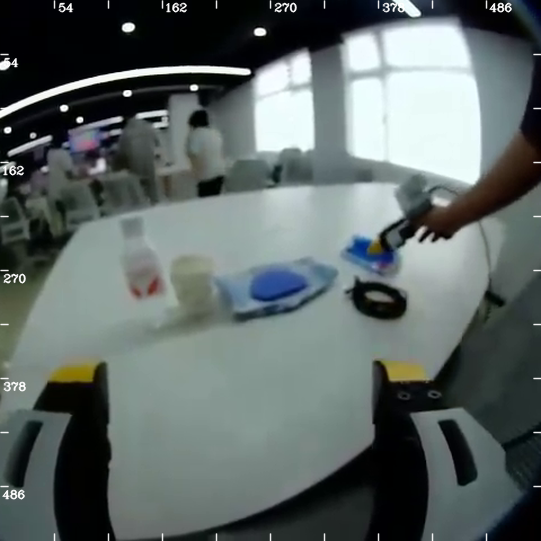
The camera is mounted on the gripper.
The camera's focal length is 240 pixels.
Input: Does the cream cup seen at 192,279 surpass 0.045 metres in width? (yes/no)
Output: Yes.
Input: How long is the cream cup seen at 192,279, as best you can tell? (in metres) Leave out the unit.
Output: 0.099
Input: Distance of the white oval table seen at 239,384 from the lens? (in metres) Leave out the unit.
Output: 0.259
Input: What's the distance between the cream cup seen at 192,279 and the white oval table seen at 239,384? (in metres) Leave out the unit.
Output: 0.157
